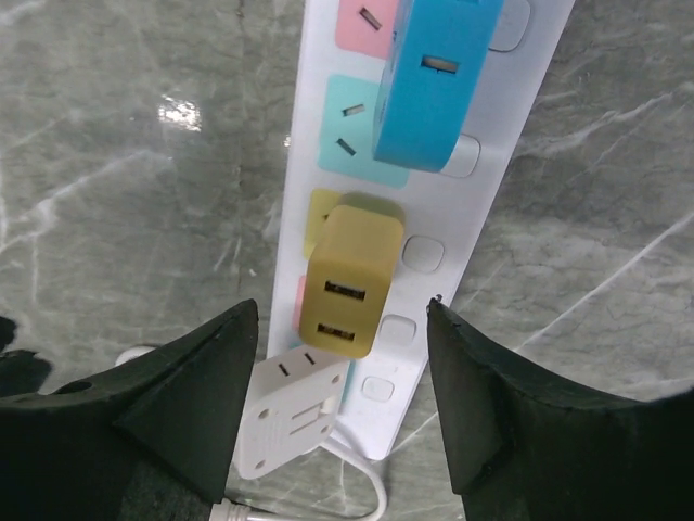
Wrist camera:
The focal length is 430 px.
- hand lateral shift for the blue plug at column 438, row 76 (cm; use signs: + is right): 2.1
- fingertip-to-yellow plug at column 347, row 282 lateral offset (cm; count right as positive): 0.3
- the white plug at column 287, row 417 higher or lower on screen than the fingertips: lower
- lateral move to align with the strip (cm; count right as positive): 5.1
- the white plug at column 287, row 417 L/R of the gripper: left
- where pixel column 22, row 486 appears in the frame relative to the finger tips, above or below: below
